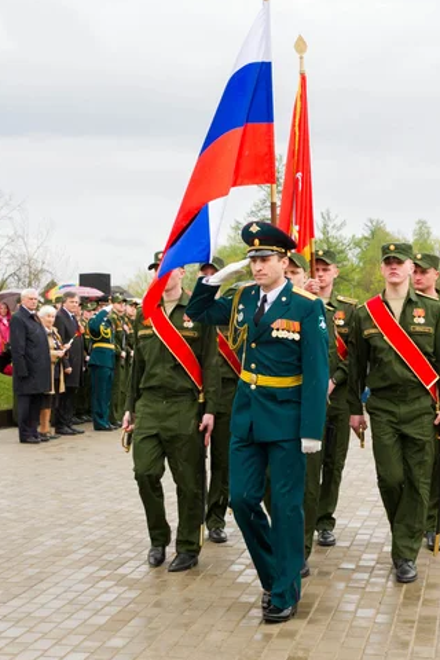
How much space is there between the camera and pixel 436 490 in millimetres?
8466

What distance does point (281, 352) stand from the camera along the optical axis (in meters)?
6.68

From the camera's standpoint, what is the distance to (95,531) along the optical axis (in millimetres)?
9329

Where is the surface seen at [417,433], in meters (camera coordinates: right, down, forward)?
(1.30, 0.68, 7.64)

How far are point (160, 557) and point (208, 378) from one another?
129 cm

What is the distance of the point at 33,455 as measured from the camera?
14528mm

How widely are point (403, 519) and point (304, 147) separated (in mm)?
2874

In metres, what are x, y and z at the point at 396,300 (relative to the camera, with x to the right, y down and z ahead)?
(1.21, -0.20, 7.93)

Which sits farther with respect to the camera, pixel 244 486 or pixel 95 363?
pixel 95 363

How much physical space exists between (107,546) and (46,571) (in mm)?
921

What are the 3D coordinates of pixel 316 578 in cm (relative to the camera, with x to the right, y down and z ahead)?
(64, 164, 764)

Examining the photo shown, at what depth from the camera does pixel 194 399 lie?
800 cm

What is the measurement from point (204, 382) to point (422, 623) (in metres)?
2.35

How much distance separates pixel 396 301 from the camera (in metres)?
7.92

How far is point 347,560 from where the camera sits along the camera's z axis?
8.18 m

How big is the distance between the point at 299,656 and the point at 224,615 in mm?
931

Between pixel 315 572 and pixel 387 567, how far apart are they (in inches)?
20.3

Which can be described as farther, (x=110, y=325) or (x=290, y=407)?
(x=110, y=325)

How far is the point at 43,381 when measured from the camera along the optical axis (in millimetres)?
16065

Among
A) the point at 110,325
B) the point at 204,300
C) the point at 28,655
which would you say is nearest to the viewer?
the point at 28,655

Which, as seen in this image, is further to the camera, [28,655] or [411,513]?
[411,513]

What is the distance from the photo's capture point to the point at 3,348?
21031 millimetres

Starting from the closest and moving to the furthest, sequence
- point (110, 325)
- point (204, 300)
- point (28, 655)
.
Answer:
point (28, 655) → point (204, 300) → point (110, 325)
